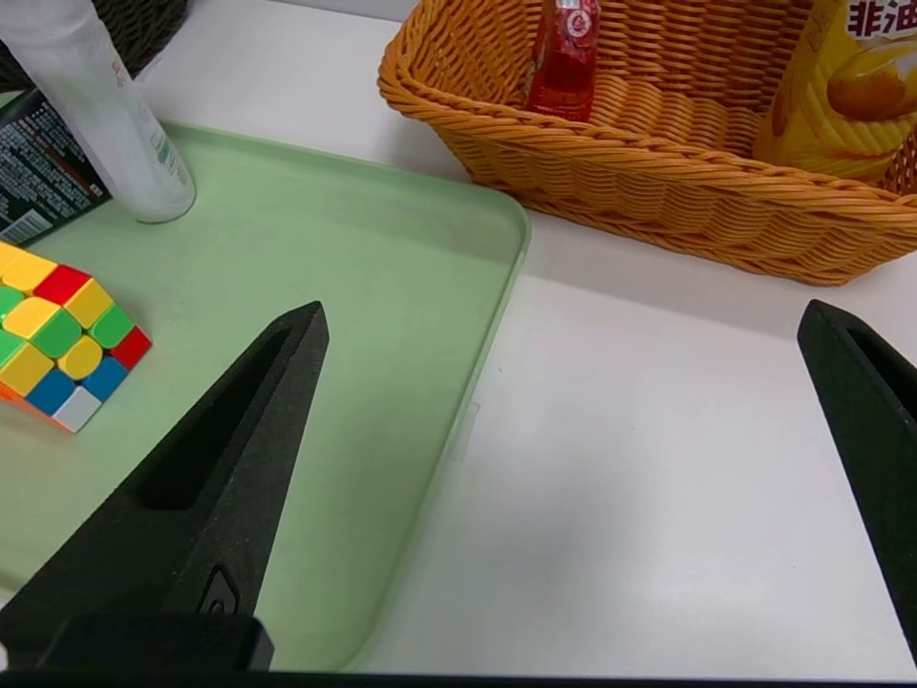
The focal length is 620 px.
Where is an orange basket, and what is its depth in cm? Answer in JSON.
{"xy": [644, 173], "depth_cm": 27.9}
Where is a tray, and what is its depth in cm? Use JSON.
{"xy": [313, 225], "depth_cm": 36.6}
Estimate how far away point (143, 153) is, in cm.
32.9
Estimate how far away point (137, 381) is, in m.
0.308
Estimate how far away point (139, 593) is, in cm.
6.6
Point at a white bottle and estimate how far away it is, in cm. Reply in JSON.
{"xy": [54, 36], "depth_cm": 26.3}
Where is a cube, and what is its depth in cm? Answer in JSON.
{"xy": [25, 326], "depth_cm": 25.2}
